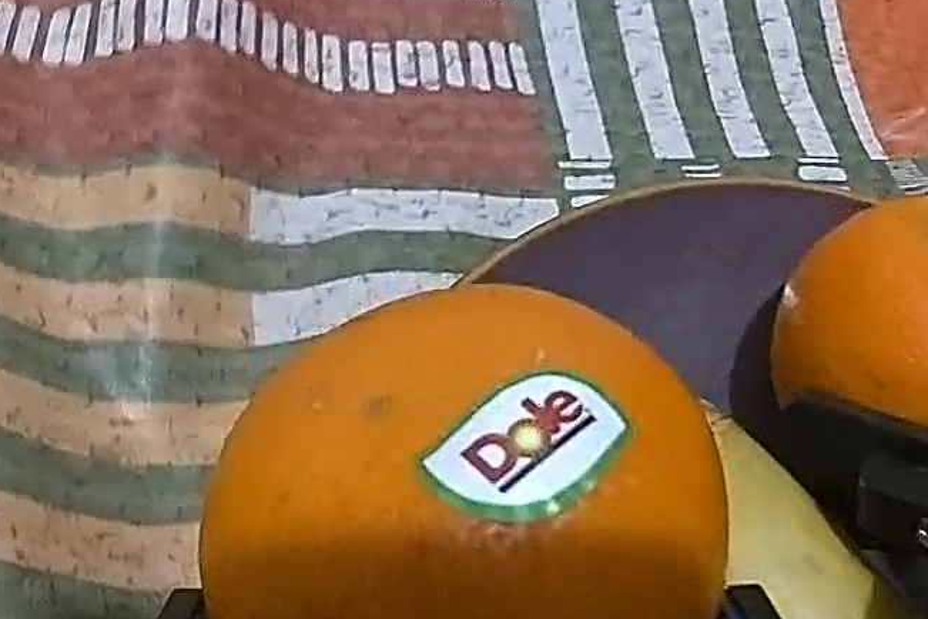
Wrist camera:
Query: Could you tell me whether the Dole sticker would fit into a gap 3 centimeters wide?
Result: yes
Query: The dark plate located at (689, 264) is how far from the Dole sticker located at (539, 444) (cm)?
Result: about 10 centimeters
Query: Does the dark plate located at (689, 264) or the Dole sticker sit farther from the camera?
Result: the dark plate
